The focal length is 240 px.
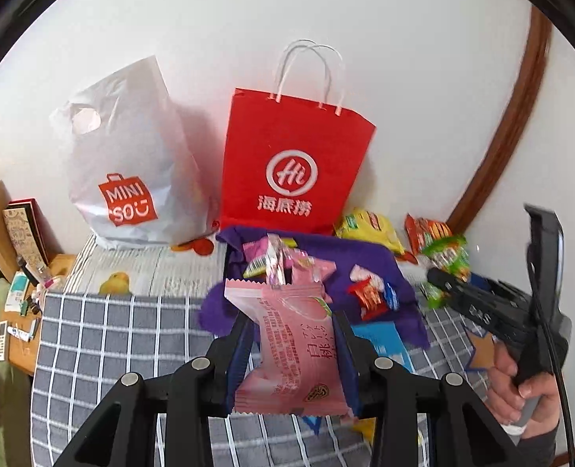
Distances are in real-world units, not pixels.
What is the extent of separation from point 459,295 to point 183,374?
20.1 centimetres

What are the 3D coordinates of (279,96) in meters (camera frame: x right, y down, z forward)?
(-0.015, -0.250, 0.390)

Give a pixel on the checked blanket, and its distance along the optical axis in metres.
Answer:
[98,337], 0.238 metres

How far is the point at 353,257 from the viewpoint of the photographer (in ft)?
1.595

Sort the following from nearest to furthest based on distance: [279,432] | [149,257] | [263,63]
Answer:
[279,432], [263,63], [149,257]

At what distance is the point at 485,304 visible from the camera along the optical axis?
13.4 cm

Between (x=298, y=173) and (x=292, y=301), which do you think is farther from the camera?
(x=298, y=173)

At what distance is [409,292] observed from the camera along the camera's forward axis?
0.398 meters

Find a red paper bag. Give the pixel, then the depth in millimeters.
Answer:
(295,163), 386 millimeters

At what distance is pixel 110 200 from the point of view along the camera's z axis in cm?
31.4

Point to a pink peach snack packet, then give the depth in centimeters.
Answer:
(292, 349), 9.4 centimeters

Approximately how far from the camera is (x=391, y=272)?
0.454 meters

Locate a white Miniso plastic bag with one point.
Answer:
(126, 159)

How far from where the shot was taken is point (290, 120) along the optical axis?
1.103ft

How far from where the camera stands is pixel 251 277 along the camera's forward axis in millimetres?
362

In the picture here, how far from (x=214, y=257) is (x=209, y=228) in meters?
0.067

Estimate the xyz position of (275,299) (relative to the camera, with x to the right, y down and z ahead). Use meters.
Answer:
(-0.006, 0.032, 0.115)

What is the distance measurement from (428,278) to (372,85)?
1.249 feet

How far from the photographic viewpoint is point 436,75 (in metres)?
0.371

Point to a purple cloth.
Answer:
[335, 266]

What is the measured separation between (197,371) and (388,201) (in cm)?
62.3

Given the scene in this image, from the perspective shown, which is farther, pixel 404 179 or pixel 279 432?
pixel 404 179
